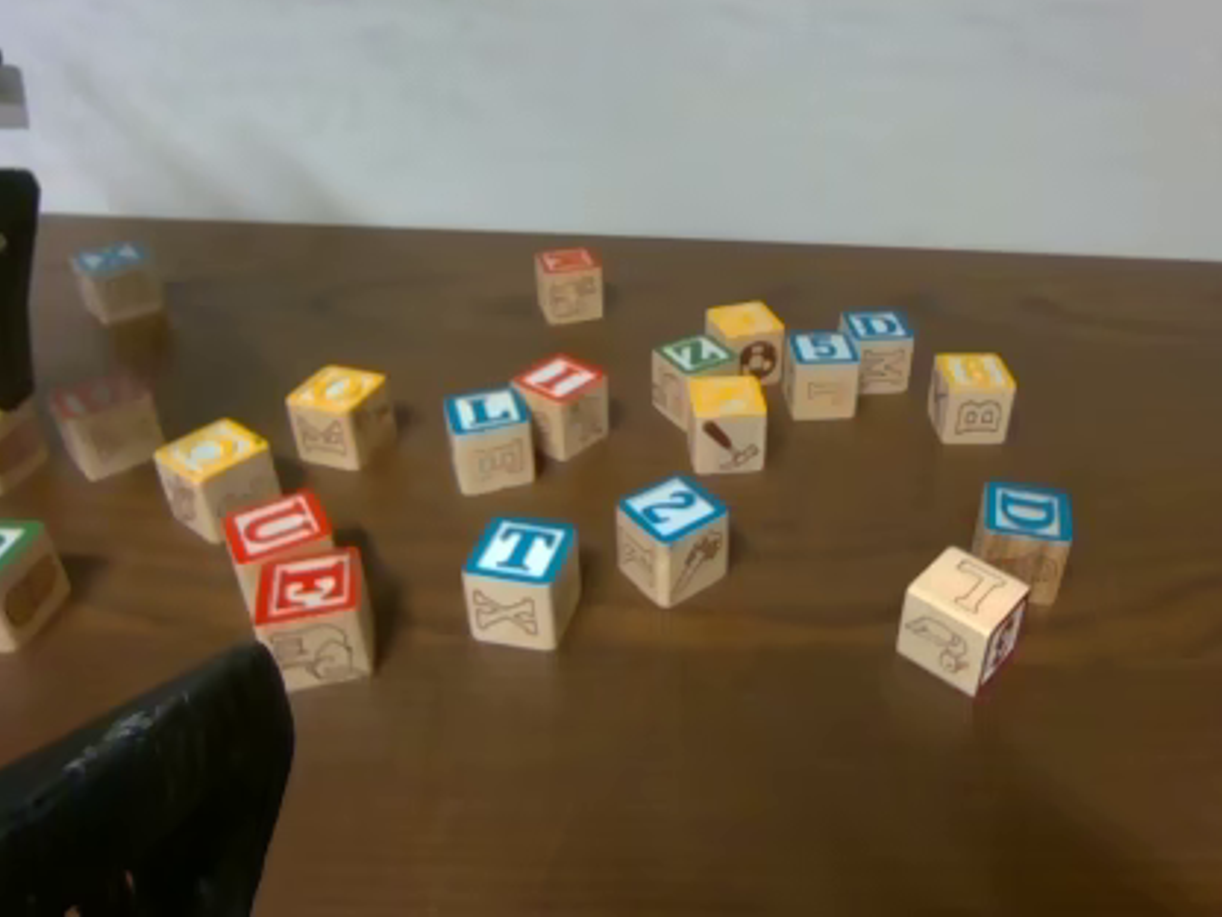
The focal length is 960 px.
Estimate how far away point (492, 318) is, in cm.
51.8
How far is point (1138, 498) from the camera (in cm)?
40.9
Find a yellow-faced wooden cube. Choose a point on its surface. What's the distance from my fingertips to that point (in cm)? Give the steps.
Where the fingertips would meet: pixel (756, 734), depth: about 9.5 cm
Yellow-faced wooden cube: pixel (215, 465), depth: about 34.5 cm
Forward = object depth - fingertip depth = 34.5 - 9.5 = 25.0 cm
Right of the fingertips: about -19.7 cm
Down from the fingertips: about -0.5 cm
Distance = sqrt(forward^2 + right^2 + down^2) = sqrt(25.0^2 + (-19.7)^2 + (-0.5)^2) = 31.8 cm
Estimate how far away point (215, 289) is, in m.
0.530
